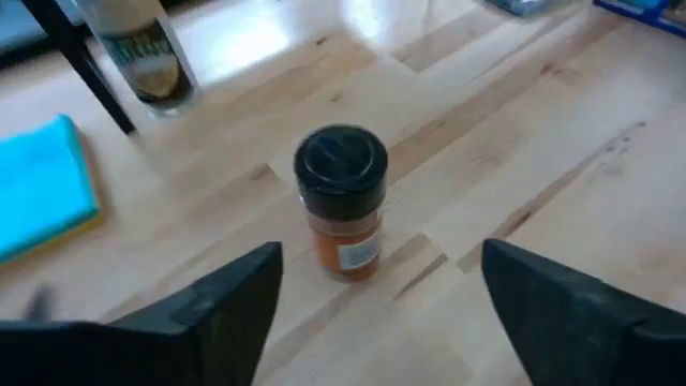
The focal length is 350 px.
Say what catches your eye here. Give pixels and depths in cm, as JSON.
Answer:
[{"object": "jar", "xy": [343, 198], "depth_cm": 16.4}]

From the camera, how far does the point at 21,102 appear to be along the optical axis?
385 millimetres

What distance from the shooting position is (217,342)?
0.07 metres

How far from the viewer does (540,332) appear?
7.7cm

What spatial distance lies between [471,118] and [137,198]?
0.31 m

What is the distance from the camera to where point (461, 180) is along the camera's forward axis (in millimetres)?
285

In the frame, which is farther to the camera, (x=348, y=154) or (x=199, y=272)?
(x=199, y=272)

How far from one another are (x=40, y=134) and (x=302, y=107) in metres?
0.25

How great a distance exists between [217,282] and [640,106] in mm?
394

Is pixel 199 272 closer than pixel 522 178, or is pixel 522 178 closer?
pixel 199 272

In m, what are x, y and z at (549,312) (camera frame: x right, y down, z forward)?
(0.044, 0.025, 0.074)

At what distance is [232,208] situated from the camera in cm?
28.7

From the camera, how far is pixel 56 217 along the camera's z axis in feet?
0.91

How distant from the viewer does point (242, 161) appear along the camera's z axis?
31.4 centimetres

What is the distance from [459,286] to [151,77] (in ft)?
1.02

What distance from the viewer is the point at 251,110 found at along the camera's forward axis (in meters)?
0.35

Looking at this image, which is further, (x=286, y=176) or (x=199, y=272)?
(x=286, y=176)

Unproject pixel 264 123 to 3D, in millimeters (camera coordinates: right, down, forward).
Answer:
(-79, -70, 339)
